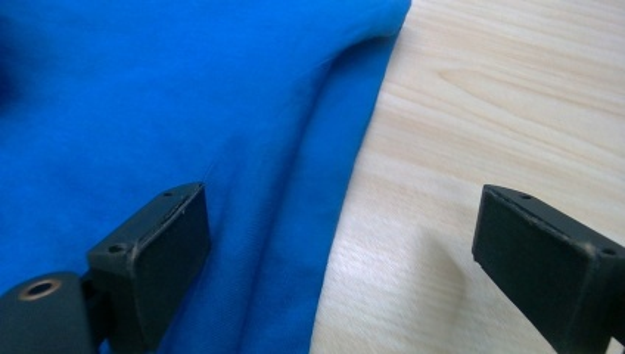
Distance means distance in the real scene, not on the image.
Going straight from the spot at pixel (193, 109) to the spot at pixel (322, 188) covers 50 mm.
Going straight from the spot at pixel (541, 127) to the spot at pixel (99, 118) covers 171 mm.
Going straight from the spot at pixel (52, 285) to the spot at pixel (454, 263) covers 107 mm.
